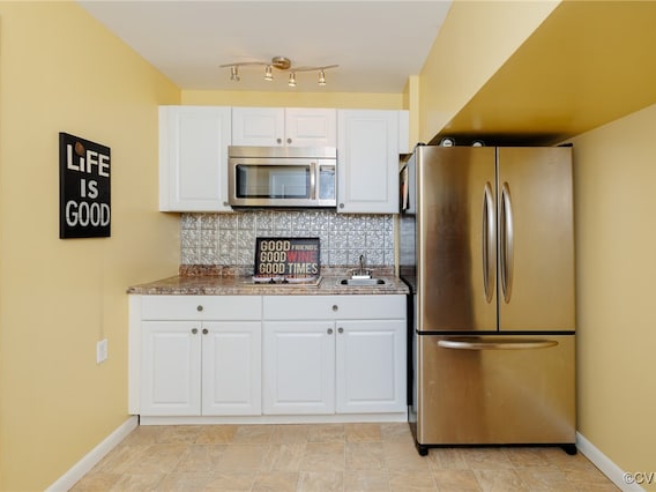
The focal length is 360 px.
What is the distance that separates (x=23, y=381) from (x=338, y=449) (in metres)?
1.60

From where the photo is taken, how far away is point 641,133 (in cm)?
168

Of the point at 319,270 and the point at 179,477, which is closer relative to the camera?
the point at 179,477

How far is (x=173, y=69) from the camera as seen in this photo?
103 inches

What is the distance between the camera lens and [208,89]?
2949 millimetres

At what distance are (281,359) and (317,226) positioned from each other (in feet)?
3.75

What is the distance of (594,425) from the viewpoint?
2009 millimetres

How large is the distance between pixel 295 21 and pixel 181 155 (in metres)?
1.28

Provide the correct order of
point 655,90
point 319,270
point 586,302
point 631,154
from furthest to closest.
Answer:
1. point 319,270
2. point 586,302
3. point 631,154
4. point 655,90

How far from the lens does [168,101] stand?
2783 mm

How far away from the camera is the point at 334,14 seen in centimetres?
194

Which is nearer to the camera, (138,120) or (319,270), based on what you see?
(138,120)

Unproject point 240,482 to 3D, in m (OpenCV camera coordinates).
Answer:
(-0.45, 1.20, 1.85)

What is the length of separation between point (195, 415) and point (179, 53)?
236 cm

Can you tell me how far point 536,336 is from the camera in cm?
204

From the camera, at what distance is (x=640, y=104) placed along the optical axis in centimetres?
162

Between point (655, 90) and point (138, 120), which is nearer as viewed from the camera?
point (655, 90)

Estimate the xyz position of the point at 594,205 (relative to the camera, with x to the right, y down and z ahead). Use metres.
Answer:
(1.45, -0.22, 1.99)

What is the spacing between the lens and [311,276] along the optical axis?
9.57ft

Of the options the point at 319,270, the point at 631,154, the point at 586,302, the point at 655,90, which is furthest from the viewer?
the point at 319,270

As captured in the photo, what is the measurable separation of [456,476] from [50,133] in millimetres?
2612

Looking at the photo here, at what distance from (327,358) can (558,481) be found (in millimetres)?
1358

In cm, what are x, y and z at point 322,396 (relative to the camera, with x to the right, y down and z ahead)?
(-3, 98, 236)
